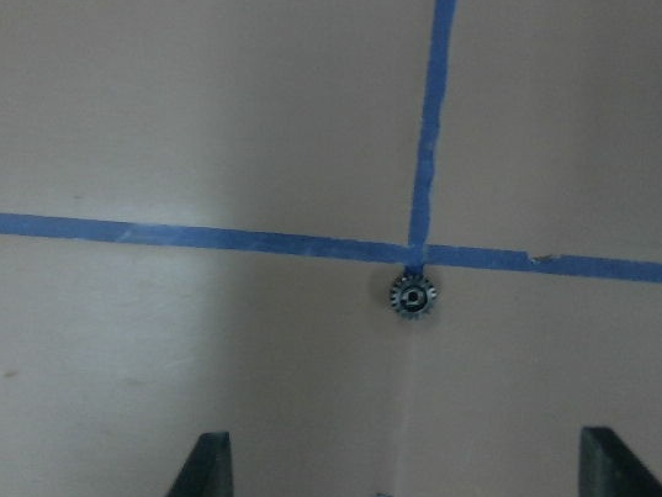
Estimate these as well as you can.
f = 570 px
What distance is pixel (120, 279) from the camera at? I need it in centimetres. Answer: Estimated at 28.3 centimetres.
What distance is pixel (429, 247) from the camera at? I need it in centimetres. Answer: Estimated at 27.8 centimetres.
What distance is pixel (36, 466) from the camera at? I need it in centimetres. Answer: Estimated at 29.5 centimetres.
